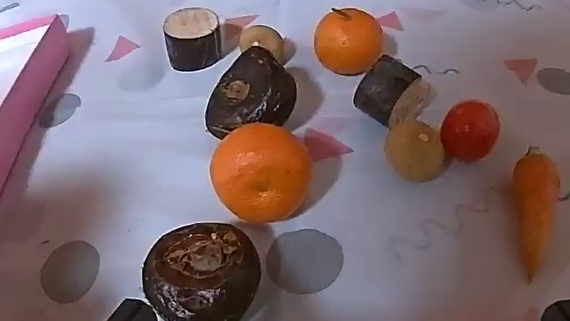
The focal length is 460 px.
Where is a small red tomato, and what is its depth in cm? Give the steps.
Position in the image: (472, 123)
Edge pixels: (455, 159), (484, 102)
Apparent span = sqrt((484 - 455)^2 + (159 - 102)^2) = 64 px
Actual span: about 3.0 cm
Depth = focal length * actual span / apparent span = 460 * 3.0 / 64 = 21.6 cm
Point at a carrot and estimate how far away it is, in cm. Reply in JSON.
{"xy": [535, 173], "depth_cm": 19.1}
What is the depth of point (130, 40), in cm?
29.4
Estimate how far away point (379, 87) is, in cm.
21.5
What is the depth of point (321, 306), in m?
0.166
